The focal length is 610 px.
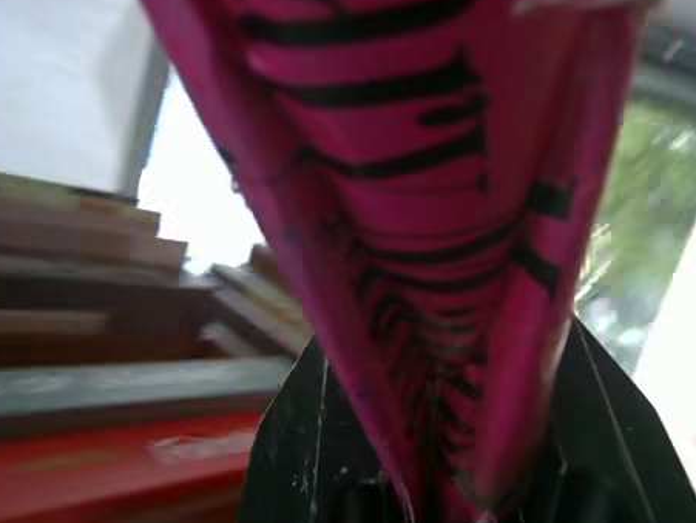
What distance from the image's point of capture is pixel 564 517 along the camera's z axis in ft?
0.198

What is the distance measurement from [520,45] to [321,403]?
0.043 metres

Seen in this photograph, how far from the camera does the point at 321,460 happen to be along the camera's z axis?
6.2cm

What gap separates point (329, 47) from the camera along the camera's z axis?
4.5 centimetres

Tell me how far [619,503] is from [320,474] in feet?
0.095

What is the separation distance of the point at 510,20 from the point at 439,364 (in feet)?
0.105

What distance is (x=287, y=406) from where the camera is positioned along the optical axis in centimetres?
7.0

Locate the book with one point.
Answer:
[53, 395]

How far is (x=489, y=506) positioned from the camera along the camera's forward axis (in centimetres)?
6.4

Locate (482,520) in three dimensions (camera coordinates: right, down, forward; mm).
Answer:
(14, 28, 65)

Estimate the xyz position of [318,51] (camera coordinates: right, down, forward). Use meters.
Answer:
(-0.002, -0.016, 0.045)

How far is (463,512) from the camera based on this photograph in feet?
0.217

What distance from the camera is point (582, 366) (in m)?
0.071

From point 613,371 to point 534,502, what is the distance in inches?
0.76

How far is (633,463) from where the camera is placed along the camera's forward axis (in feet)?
0.196

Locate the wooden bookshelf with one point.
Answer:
(53, 341)
